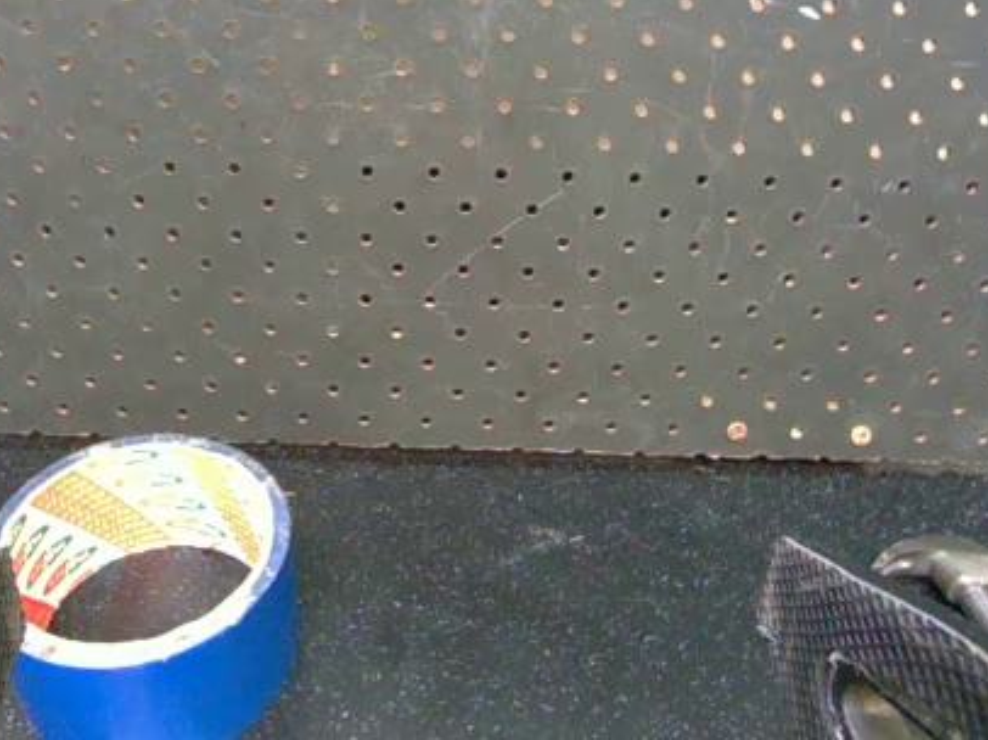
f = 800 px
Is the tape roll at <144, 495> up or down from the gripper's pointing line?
down
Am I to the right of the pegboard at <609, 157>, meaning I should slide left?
no
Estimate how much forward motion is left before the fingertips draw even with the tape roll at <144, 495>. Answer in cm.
approx. 13.4 cm
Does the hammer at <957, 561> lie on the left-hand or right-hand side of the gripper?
right
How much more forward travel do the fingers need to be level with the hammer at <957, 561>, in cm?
approx. 12.2 cm
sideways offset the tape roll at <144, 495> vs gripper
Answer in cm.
left 8.7 cm
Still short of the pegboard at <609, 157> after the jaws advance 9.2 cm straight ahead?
yes
